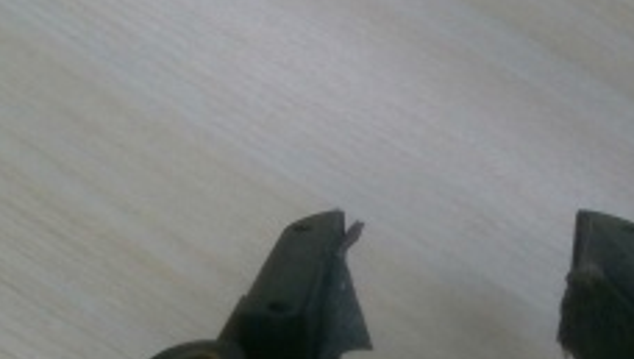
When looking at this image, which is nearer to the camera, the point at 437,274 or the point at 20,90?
the point at 437,274

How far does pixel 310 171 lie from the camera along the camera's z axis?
0.150m

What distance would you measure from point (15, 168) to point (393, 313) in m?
0.099

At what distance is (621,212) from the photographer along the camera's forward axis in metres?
0.138

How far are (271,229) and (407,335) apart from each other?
0.041m

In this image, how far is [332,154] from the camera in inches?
5.93

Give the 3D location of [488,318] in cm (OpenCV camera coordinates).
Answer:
(4.0, 3.3, 13.7)

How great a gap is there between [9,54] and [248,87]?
2.42 inches

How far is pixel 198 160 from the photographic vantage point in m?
0.155

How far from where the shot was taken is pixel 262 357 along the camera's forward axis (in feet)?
0.236

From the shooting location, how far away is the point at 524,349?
0.440 ft

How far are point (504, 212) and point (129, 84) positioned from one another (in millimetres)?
99

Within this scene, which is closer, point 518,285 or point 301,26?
point 518,285

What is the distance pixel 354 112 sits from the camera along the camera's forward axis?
0.152 metres

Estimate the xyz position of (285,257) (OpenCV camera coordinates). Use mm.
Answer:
(-4, 11, 86)

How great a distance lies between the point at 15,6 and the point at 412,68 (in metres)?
0.103

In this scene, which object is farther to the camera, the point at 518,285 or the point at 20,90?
the point at 20,90

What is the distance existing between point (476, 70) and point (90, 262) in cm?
10.5

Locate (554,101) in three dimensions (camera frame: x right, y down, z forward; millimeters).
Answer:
(60, -20, 146)

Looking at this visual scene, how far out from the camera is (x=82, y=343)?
148 millimetres

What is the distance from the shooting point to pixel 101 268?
0.151 m
